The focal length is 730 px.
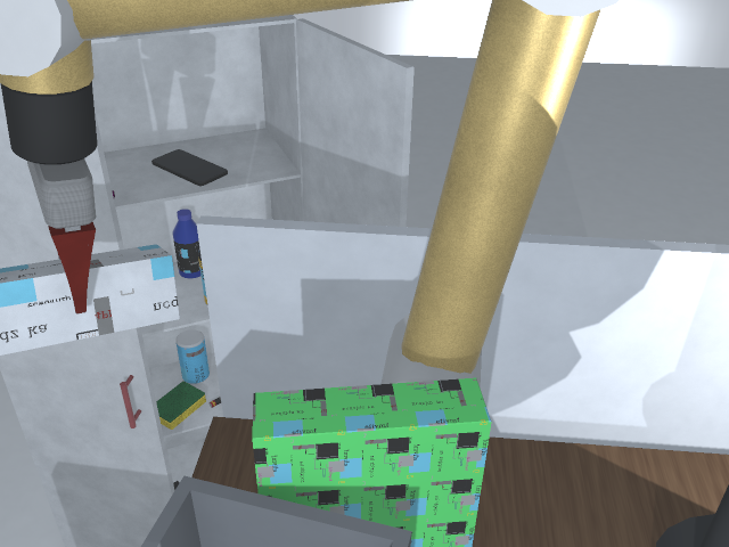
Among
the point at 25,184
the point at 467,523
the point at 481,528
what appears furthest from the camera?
the point at 25,184

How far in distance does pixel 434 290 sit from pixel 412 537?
0.24 metres

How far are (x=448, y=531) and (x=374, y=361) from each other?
0.34m

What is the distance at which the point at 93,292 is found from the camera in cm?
75.0

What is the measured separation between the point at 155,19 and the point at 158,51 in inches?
35.84

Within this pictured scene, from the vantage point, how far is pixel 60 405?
1380 millimetres

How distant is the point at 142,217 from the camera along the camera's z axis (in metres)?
1.58

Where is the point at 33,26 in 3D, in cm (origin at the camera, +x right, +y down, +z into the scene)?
(-25.1, -18.7, 55.0)

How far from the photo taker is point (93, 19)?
0.56 m

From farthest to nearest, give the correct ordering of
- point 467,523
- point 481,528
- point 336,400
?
point 481,528 > point 467,523 > point 336,400

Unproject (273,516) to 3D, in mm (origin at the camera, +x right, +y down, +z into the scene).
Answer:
(-75, 201, 598)

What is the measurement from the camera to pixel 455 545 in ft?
2.29

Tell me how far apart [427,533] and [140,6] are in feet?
1.71

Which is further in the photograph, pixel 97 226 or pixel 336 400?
pixel 97 226

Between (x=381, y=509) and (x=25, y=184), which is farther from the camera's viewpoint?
(x=25, y=184)

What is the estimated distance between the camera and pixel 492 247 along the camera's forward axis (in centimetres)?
61.6

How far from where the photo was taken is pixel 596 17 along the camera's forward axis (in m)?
0.52

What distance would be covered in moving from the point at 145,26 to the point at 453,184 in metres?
0.28

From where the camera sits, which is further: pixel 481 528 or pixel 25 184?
pixel 25 184

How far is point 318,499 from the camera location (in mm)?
639

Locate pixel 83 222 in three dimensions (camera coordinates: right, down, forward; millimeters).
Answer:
(-254, -46, 655)

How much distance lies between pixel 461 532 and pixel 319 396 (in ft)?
0.66

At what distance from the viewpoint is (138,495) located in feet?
4.91
